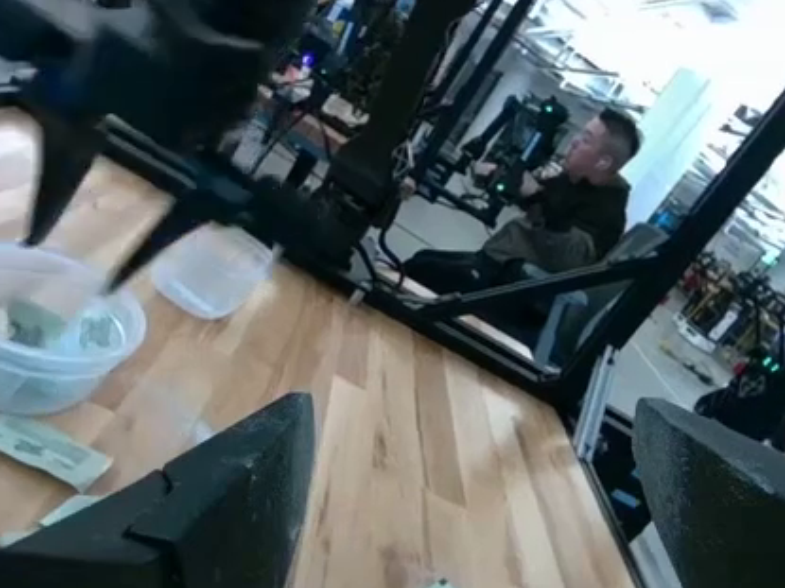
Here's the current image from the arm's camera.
gripper advance needed to reach the bin at (x=29, y=328): 21.4 cm
left or right from the gripper to the bin at (x=29, y=328): Left
